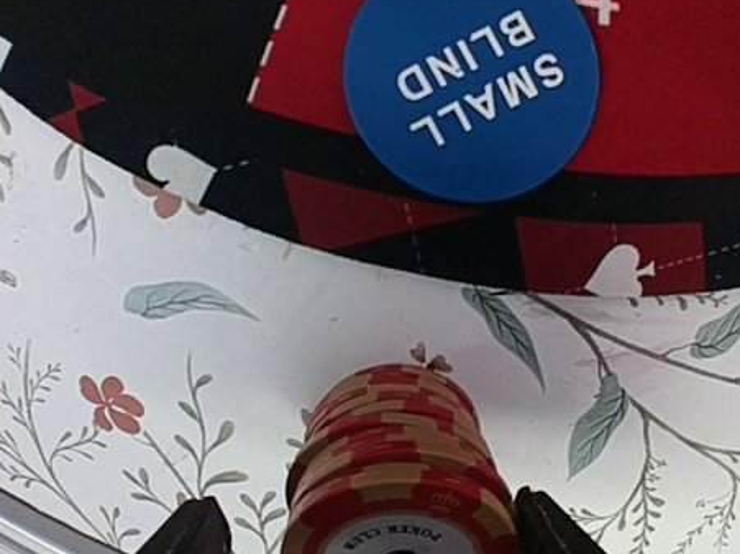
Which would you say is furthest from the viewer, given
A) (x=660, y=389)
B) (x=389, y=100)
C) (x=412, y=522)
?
(x=660, y=389)

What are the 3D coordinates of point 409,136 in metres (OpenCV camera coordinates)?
(0.007, -0.026, 0.102)

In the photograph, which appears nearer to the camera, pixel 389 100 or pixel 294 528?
pixel 294 528

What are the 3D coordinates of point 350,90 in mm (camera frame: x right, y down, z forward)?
(-4, -34, 100)

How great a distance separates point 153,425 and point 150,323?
0.029 m

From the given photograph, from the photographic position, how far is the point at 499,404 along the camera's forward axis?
126 millimetres

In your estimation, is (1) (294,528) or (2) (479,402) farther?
(2) (479,402)

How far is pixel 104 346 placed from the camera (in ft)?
0.415

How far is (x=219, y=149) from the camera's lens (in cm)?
10.8

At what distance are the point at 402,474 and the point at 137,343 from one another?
0.078m

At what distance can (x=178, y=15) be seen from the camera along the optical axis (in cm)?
9.9

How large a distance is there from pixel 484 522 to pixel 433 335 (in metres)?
0.049

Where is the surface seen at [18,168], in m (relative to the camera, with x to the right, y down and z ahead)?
(-0.083, -0.025, 0.113)

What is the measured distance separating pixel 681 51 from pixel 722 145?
0.073 ft

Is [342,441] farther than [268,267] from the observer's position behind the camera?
No

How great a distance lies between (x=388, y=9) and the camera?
94 millimetres

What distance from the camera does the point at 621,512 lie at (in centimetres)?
13.6

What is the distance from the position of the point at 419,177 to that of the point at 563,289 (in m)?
0.040

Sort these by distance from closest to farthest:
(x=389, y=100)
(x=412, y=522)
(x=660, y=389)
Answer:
(x=412, y=522) < (x=389, y=100) < (x=660, y=389)

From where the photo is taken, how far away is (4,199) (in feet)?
0.378

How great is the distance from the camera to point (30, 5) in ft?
0.322

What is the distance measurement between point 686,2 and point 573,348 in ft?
0.260

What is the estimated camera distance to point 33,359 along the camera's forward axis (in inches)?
5.10
